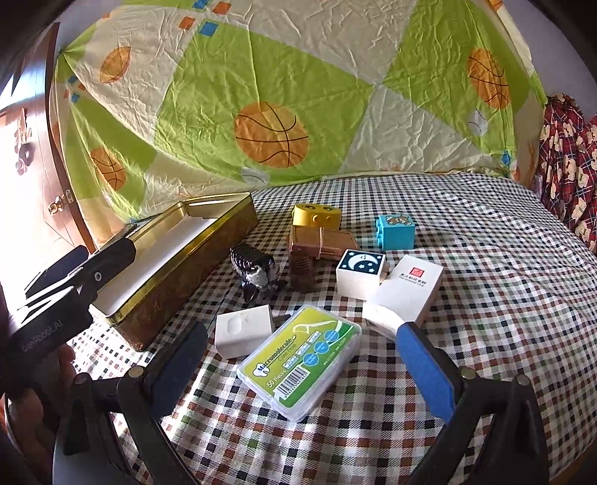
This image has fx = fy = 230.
Camera distance of point x=399, y=303?
(a) 79.8 centimeters
(b) 26.5 centimeters
(c) 46.0 centimeters
(d) 15.3 centimeters
d
Of the white charger at x=244, y=328 and the brown box at x=321, y=246, which sits deeper in the scene?
(a) the brown box
(b) the white charger
a
Tell me how far it is between the white carton at x=406, y=294 and the green floss box at x=302, y=358.
(a) 19.7 centimeters
(b) 13.2 centimeters
(c) 6.0 centimeters
(d) 8.9 centimeters
d
How far away from the viewer does the yellow block at x=317, y=216 sit?
(a) 17.4 centimeters
(b) 26.8 centimeters
b
Please tell me the depth of the white carton at x=406, y=294 as seen from the camera.
(a) 27.5 centimeters
(b) 15.8 centimeters
b
depth of the black toothed clip at x=256, y=269
(a) 18.8 centimeters
(b) 35.8 centimeters
a
i need the depth for the moon-print cube at x=360, y=272
(a) 18.3 centimeters
(b) 38.4 centimeters
(c) 4.1 centimeters
(d) 8.7 centimeters
a
Guess how far the green floss box at x=302, y=358 is from the lens.
(a) 6.5 centimeters
(b) 4.6 centimeters
(c) 13.3 centimeters
(d) 9.3 centimeters
c
